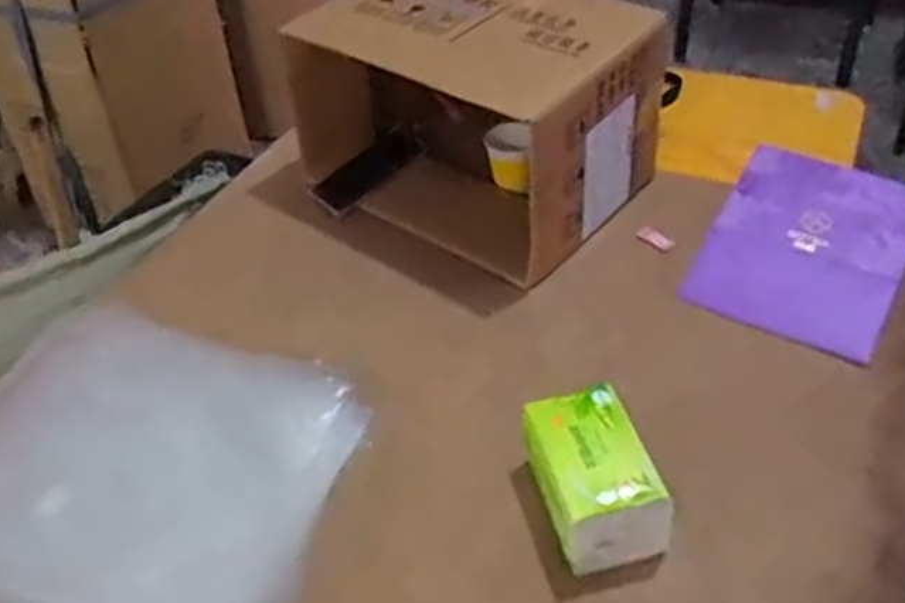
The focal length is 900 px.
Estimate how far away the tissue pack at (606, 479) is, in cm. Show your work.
Edges: (568, 394), (631, 563)
Real size ≈ 16.1 cm
Size in the image = sqrt((631 - 568)^2 + (563 - 394)^2) = 180 px
Distance = focal length * real size / size in the image = 900 * 16.1 / 180 = 80.5 cm
